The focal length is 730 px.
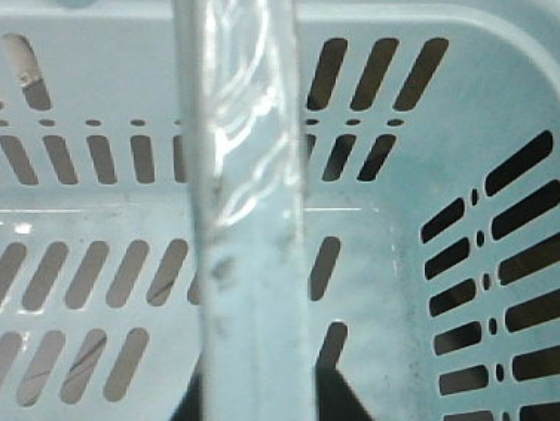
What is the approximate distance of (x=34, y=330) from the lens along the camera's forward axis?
1.033 ft

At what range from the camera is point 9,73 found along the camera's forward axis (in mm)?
234

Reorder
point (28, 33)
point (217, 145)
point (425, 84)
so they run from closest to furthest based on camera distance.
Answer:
point (217, 145)
point (28, 33)
point (425, 84)

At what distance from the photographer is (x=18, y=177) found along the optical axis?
309 millimetres

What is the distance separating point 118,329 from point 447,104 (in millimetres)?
167

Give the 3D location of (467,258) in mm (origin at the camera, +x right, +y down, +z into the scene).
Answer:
(73, 19, 287)

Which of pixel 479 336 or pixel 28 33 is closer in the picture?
pixel 28 33

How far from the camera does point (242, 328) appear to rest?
0.085 meters

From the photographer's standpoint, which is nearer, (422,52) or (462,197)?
(422,52)

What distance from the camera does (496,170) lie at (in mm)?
270

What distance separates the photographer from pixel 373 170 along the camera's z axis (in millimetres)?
324

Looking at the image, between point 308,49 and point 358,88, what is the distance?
4.0cm

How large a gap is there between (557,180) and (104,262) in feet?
0.631

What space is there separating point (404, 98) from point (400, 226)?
8.0 centimetres

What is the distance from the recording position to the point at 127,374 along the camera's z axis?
1.030 ft

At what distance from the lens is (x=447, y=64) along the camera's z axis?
243 mm

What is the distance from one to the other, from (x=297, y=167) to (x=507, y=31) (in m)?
0.156

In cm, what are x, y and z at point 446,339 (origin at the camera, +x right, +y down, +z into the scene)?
(6.9, 5.4, 30.6)

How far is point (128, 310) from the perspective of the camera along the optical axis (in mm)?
321

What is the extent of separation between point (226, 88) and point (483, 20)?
6.11 inches

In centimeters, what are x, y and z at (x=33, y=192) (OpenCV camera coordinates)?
(-10.8, -0.8, 32.2)

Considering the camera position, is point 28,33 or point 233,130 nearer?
point 233,130

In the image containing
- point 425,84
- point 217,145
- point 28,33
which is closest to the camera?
point 217,145
